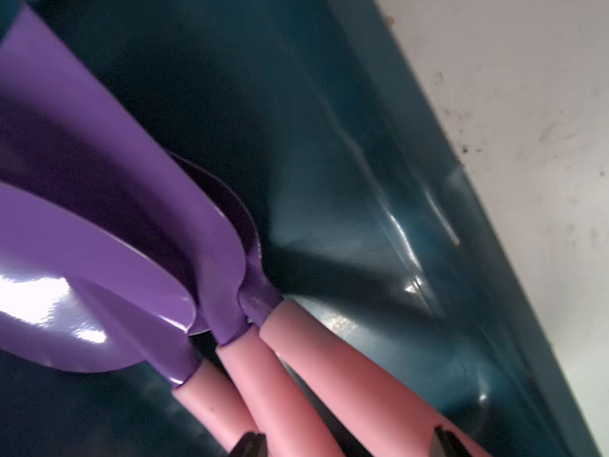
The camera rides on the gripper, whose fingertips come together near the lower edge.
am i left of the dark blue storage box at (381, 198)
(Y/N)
Y
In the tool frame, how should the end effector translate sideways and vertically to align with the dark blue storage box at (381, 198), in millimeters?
right 12, up 53
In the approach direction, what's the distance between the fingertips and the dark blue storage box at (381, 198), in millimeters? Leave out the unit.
54
